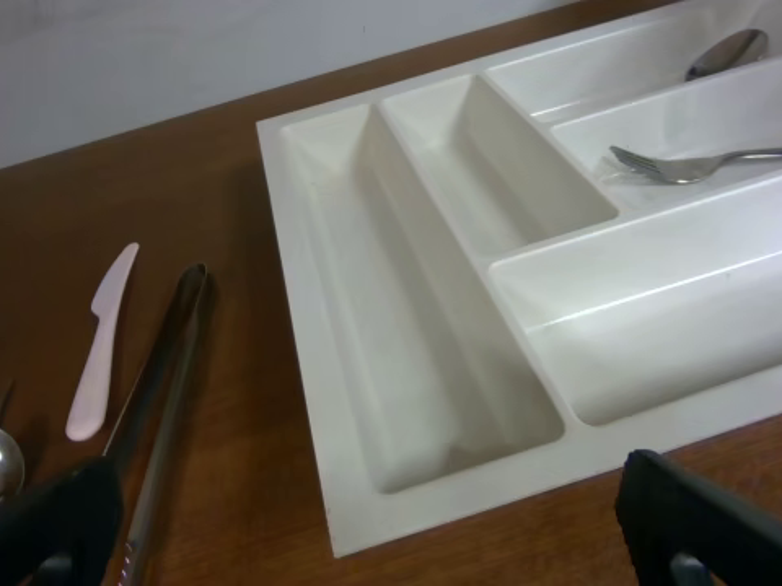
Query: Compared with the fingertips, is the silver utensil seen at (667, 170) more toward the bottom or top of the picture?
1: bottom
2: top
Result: 2
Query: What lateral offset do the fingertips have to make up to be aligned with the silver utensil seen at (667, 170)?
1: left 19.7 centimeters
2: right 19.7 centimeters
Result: 2
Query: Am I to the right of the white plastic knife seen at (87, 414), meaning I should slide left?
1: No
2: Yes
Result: 2
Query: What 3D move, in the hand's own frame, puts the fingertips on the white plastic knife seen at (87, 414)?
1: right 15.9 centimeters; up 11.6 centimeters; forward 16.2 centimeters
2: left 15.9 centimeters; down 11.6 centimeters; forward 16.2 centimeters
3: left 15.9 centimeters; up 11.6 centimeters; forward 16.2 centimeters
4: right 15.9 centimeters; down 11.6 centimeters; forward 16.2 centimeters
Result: 2
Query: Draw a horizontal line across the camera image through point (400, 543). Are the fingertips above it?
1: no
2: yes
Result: 2
